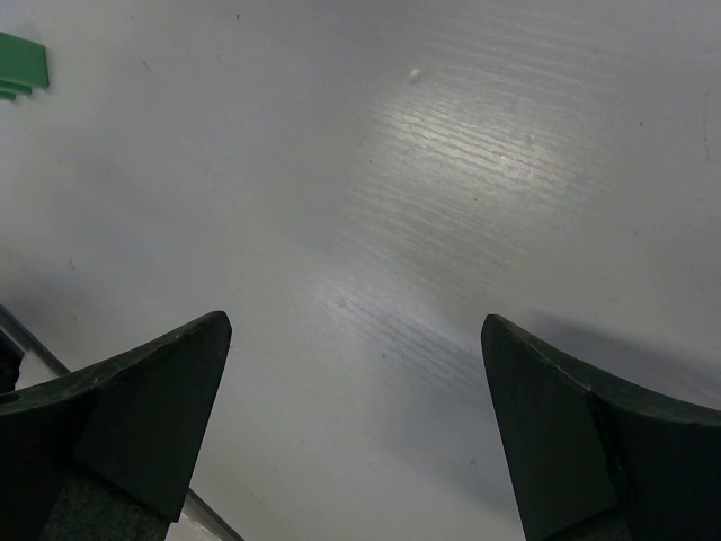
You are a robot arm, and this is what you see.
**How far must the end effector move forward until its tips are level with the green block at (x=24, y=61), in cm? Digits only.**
22.2

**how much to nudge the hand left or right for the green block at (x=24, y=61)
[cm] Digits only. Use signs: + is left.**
23.6

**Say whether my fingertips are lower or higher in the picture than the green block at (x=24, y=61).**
lower

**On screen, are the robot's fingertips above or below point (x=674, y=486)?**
above

